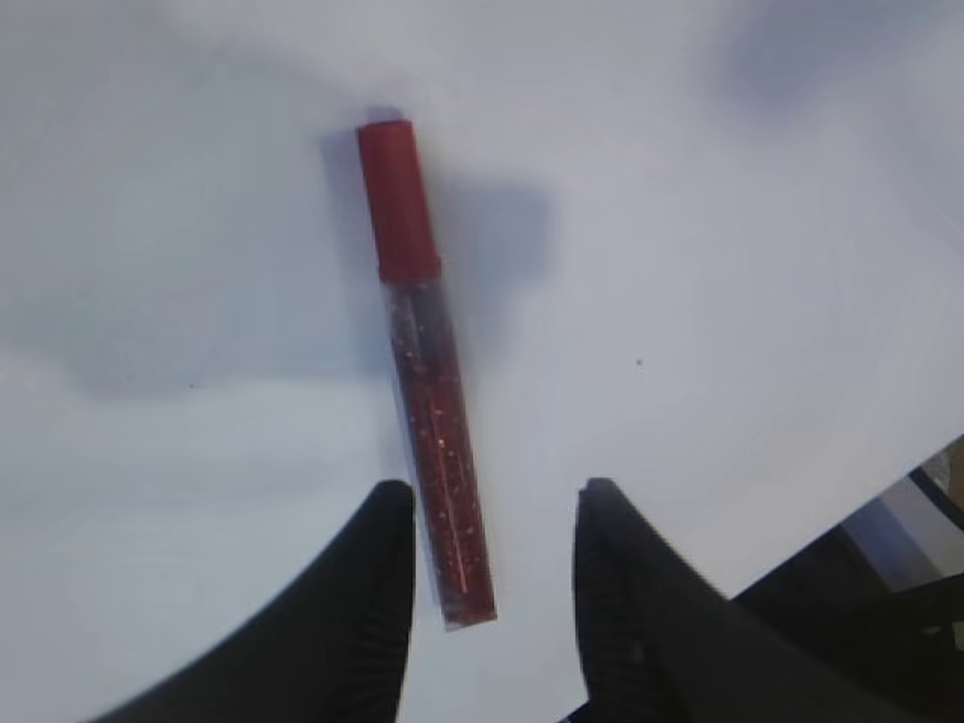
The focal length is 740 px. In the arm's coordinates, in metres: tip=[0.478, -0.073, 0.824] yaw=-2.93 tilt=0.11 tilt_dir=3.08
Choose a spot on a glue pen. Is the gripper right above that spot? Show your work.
Glue pen: pixel (427, 386)
Spot straight below the gripper: (469, 382)
Offset right in the image ~ -0.010 m
Offset up in the image ~ 0.001 m
Image right, in the arm's axes = (cos(yaw), sin(yaw)) = (cos(-2.93), sin(-2.93)) = (-0.978, -0.210)
Image up, in the arm's axes = (-sin(yaw), cos(yaw)) = (0.210, -0.978)
Move = offset right * image right + offset up * image up = -0.010 * (-0.978, -0.210) + 0.001 * (0.210, -0.978) = (0.010, 0.001) m
Goal = tip + move = (0.478, -0.073) + (0.010, 0.001) = (0.488, -0.072) m
Distance to move = sqrt(0.010**2 + 0.001**2) = 0.010 m
Lined up (within 0.02 m)? 0.010 < 0.02, so yes
